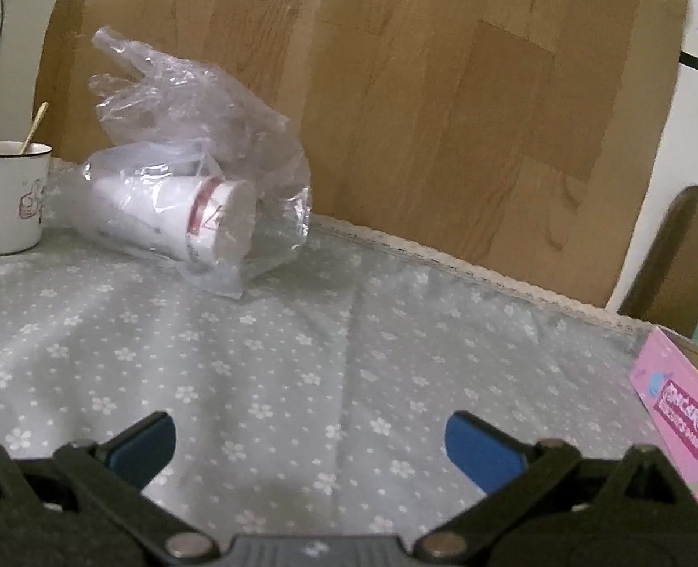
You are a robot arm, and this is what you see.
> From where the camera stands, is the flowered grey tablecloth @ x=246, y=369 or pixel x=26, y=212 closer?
Pretty sure it's the flowered grey tablecloth @ x=246, y=369.
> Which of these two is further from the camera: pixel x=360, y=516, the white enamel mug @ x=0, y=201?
It's the white enamel mug @ x=0, y=201.
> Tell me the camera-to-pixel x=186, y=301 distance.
28.5 cm.
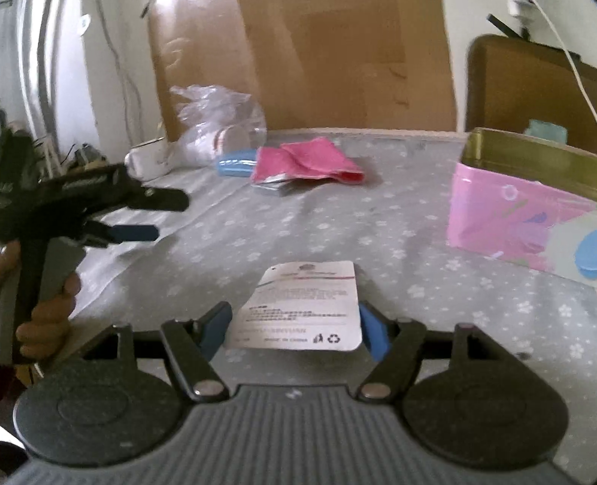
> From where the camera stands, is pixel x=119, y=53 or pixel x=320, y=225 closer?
Pretty sure it's pixel x=320, y=225.
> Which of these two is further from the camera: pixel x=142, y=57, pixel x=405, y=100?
It's pixel x=142, y=57.
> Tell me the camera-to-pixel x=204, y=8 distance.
46.5 cm.
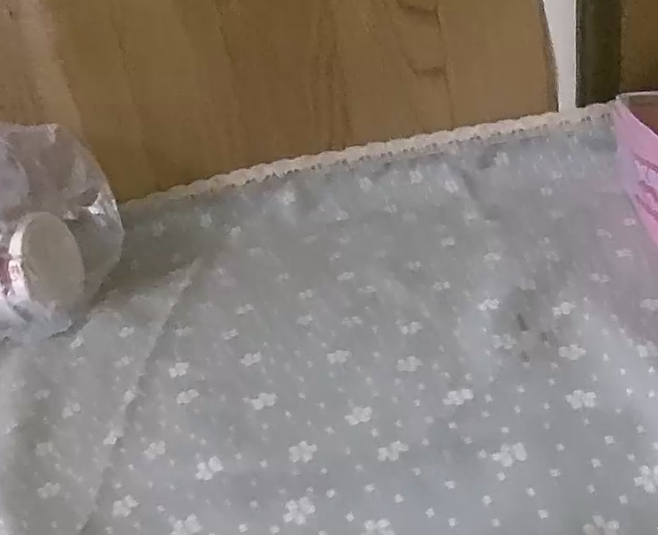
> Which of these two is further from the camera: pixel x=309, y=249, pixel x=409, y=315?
It's pixel x=309, y=249.
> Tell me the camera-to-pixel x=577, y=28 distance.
51.9 cm.
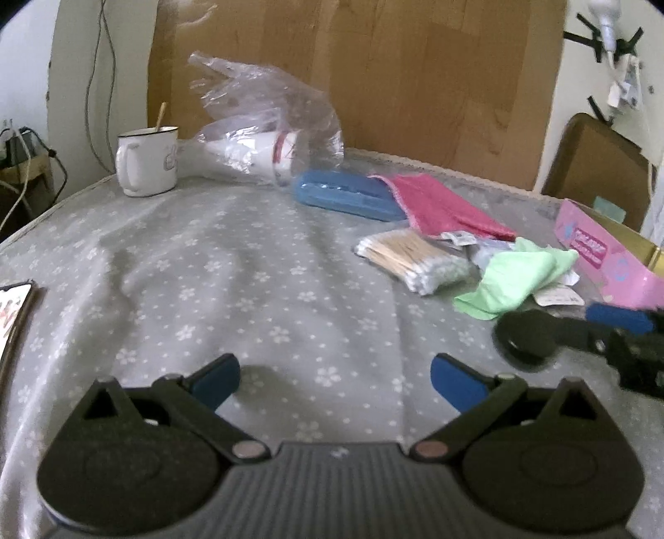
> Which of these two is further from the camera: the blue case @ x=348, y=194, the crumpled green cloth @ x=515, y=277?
It's the blue case.
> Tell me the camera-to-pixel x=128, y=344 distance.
14.1 cm.
